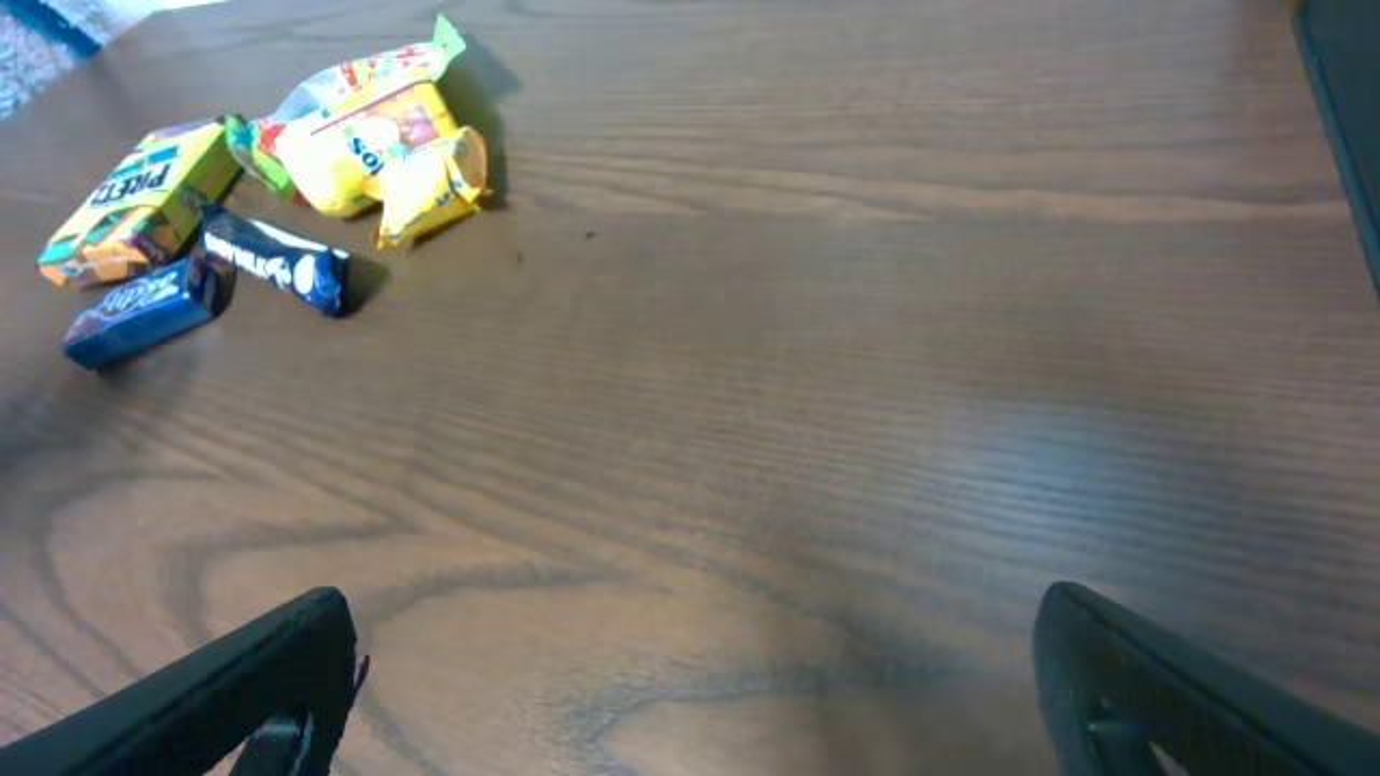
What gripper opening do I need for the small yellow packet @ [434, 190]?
~3.9 cm
